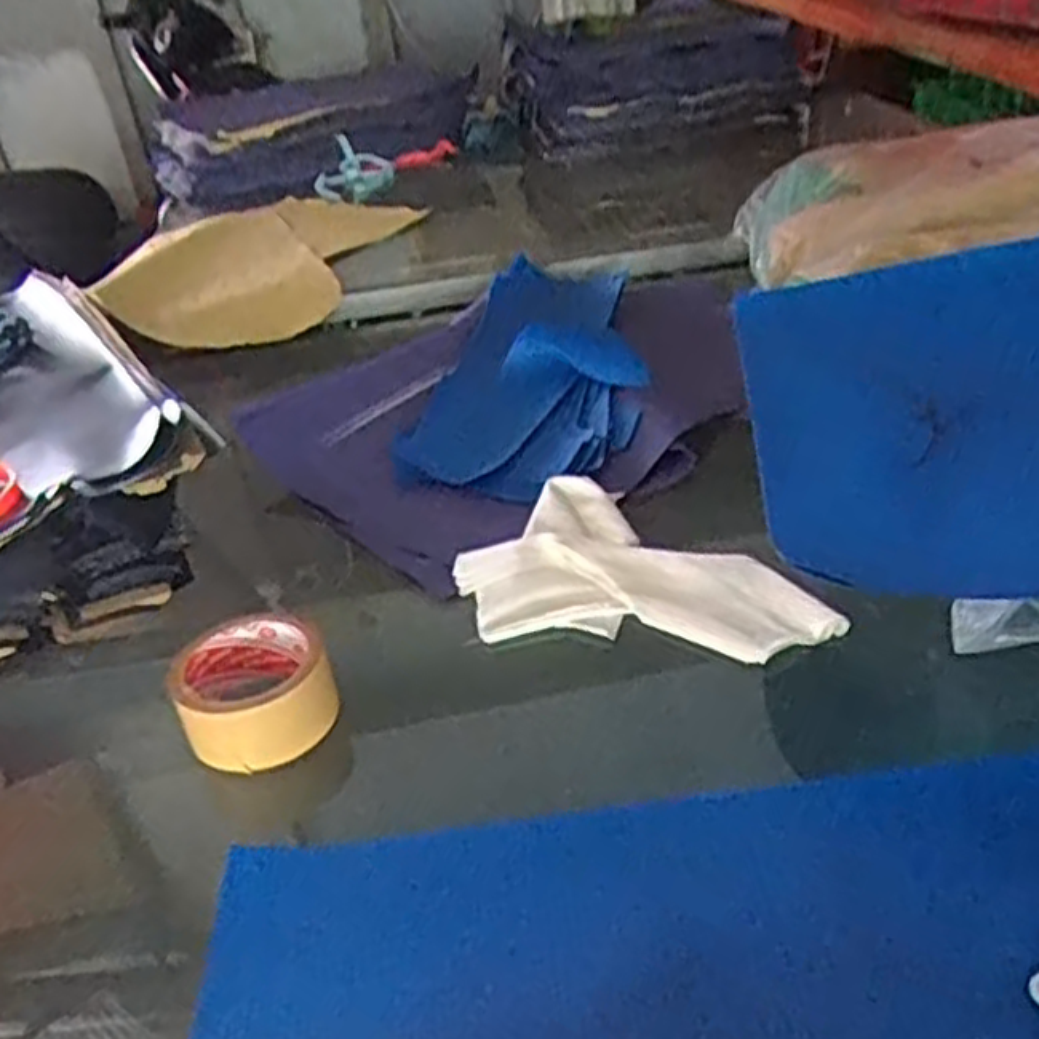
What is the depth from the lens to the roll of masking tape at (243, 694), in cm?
63.5
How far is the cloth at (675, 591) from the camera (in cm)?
69.6
